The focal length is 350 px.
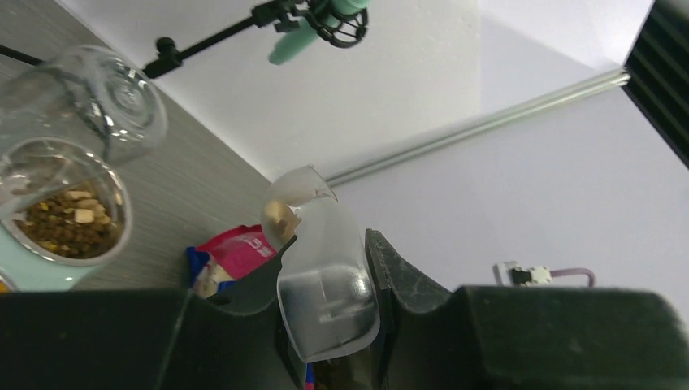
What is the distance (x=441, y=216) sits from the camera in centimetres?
89.5

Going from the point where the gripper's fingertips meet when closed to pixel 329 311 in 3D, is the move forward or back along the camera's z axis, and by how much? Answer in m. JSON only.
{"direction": "back", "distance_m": 0.059}

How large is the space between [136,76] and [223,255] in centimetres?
28.9

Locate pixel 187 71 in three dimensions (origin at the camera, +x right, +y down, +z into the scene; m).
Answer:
(-0.284, -0.225, 0.630)

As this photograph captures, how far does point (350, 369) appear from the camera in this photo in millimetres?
482

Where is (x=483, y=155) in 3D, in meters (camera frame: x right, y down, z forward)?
(0.366, -0.105, 0.921)

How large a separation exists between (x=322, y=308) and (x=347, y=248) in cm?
2.1

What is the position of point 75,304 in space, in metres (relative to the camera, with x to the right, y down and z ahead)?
(-0.026, 0.010, 0.033)

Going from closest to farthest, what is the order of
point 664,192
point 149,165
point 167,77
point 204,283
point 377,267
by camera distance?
point 377,267, point 204,283, point 149,165, point 167,77, point 664,192

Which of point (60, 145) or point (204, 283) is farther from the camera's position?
point (204, 283)

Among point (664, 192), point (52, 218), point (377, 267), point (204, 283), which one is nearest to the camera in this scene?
point (377, 267)

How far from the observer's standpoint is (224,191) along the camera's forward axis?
0.711 meters

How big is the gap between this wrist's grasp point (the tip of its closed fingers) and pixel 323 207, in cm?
1.4

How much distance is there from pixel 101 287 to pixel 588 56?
104.5cm

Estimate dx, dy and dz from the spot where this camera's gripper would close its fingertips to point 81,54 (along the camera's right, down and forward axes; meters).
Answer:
(-0.146, -0.098, 0.047)

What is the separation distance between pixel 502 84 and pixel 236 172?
2.175ft

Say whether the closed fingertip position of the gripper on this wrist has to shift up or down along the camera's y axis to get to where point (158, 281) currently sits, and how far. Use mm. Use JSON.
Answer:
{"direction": "down", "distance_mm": 97}

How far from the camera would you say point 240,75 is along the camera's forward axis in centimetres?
66.5

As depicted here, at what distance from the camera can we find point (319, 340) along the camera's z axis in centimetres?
9.2

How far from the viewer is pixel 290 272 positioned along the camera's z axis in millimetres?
93

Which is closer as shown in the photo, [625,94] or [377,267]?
[377,267]

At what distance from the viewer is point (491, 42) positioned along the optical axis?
0.729 metres

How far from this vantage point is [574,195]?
80.6 centimetres

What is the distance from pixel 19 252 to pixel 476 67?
32.24 inches

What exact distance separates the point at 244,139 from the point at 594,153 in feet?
2.709

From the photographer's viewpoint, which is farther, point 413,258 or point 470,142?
point 470,142

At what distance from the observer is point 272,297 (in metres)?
0.079
